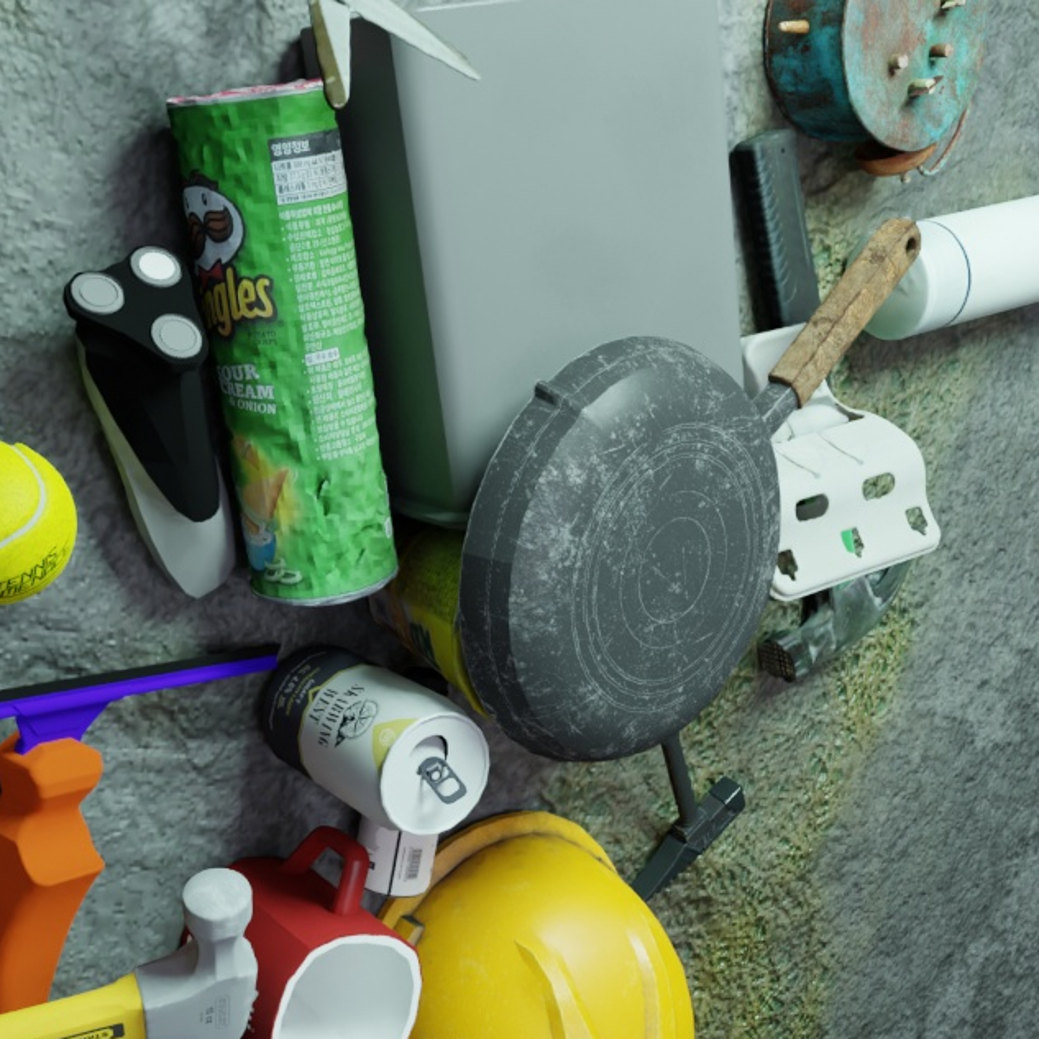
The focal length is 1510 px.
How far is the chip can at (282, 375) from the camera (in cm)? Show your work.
Opposite edges: (249, 86), (325, 605)
Actual size across the line of sight ~ 23.1 cm
Size in the image = sqrt((325 - 249)**2 + (605 - 86)**2) = 525 px
Depth = focal length * actual size / size in the image = 1510 * 23.1 / 525 = 66.4 cm
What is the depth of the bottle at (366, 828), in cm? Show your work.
Opposite edges: (417, 668), (375, 912)
Actual size across the line of sight ~ 12.8 cm
Size in the image = sqrt((417 - 375)**2 + (912 - 668)**2) = 248 px
Depth = focal length * actual size / size in the image = 1510 * 12.8 / 248 = 77.9 cm
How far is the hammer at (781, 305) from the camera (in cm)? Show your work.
Opposite edges: (785, 130), (809, 675)
Actual size across the line of sight ~ 32.2 cm
Size in the image = sqrt((809 - 785)**2 + (675 - 130)**2) = 546 px
Depth = focal length * actual size / size in the image = 1510 * 32.2 / 546 = 89.1 cm
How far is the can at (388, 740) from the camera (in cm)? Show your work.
Opposite edges: (263, 687), (481, 796)
Actual size across the line of sight ~ 11.4 cm
Size in the image = sqrt((481 - 263)**2 + (796 - 687)**2) = 244 px
Depth = focal length * actual size / size in the image = 1510 * 11.4 / 244 = 70.5 cm
